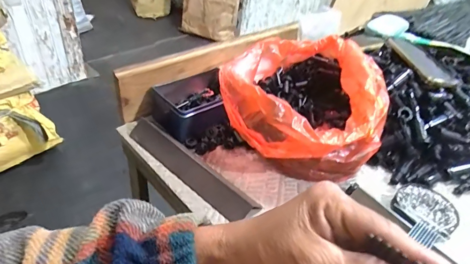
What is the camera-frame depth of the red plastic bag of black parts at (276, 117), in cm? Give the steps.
Opposite edges: (223, 103), (389, 103)
Actual span across the line of sight ~ 27.4 cm
Apparent span = 389 - 223 = 166 px
Focal length ~ 340 px
Distance from the camera = focal length * actual span / apparent span = 340 * 27.4 / 166 = 56.1 cm
